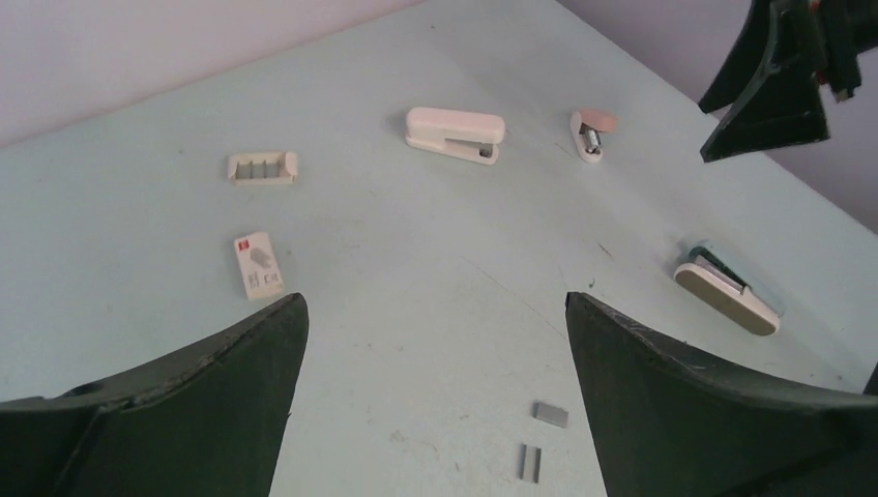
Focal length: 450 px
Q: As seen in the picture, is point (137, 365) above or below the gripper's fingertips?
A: below
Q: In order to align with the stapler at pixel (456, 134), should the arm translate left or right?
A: right
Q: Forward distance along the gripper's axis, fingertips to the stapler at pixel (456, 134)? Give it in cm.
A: 31.1 cm
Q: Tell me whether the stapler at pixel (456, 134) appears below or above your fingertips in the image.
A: above
